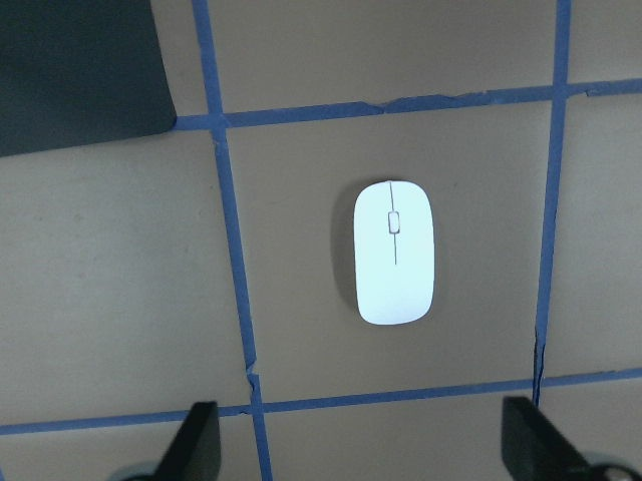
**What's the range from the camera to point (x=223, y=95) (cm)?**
31.7 cm

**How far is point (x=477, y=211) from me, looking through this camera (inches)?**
13.8 in

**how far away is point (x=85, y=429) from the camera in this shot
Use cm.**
40.1 cm

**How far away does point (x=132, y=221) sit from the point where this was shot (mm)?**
343 mm

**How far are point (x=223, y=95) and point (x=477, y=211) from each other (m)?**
0.203 m

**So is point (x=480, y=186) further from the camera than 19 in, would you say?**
no

